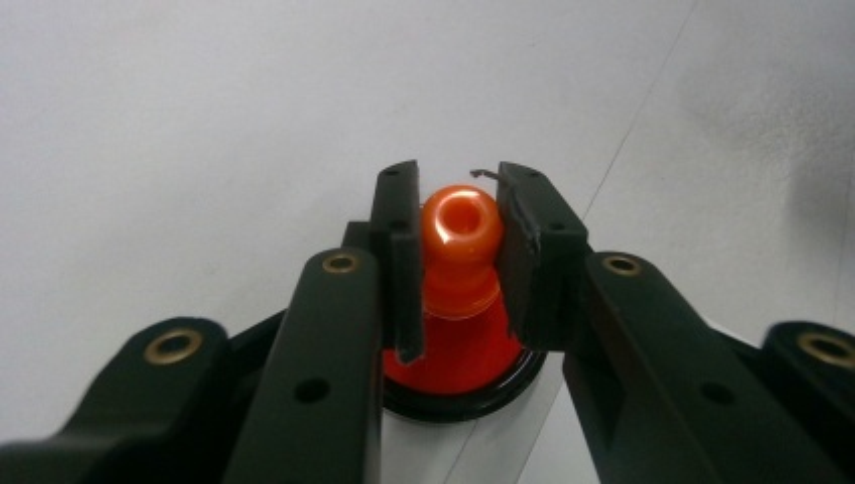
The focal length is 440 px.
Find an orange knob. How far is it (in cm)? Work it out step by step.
Pixel: (460, 222)
Edges: (462, 186), (462, 317)
Size in pixels = 317 − 186 = 131 px
True size ≈ 3.1 cm
Depth = focal length × true size ÷ size in pixels = 440 × 3.1 ÷ 131 = 10.4 cm
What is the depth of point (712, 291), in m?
0.155
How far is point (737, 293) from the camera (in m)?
0.155
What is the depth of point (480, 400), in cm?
11.6
